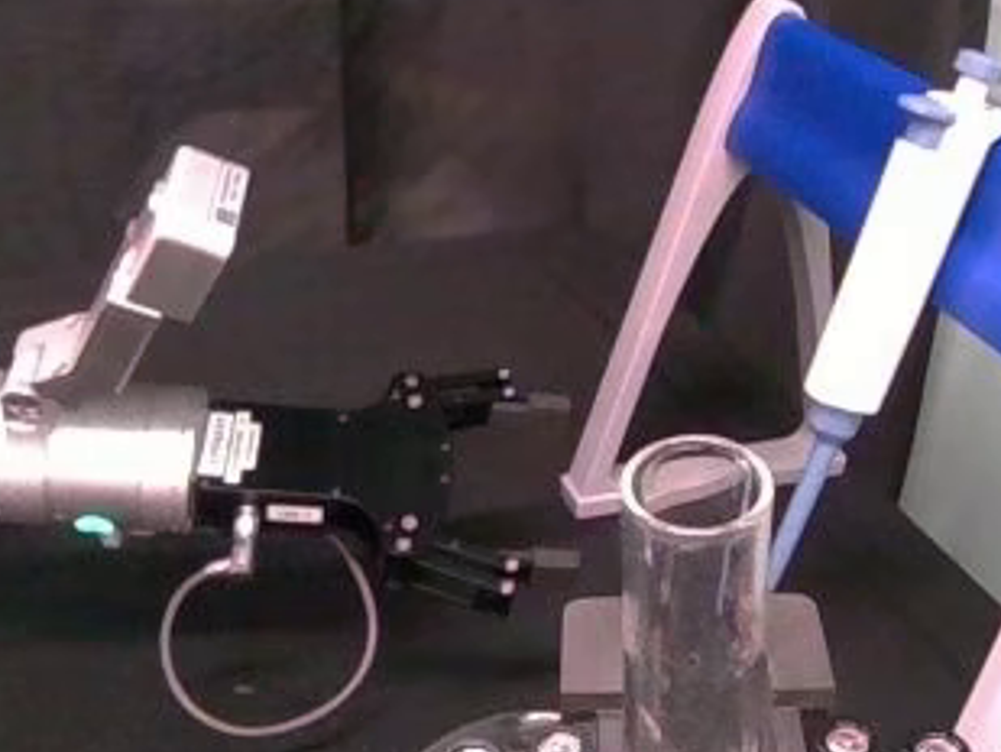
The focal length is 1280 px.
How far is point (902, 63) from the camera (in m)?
0.986
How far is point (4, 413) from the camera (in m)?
0.454
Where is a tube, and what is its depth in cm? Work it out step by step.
Location: (701, 494)
Opposite edges: (623, 666), (766, 666)
Size in the image = 766 − 623 = 143 px
Actual size ≈ 1.6 cm
Depth = focal length × actual size ÷ size in the image = 1280 × 1.6 ÷ 143 = 14.3 cm
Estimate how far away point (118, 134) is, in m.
0.852
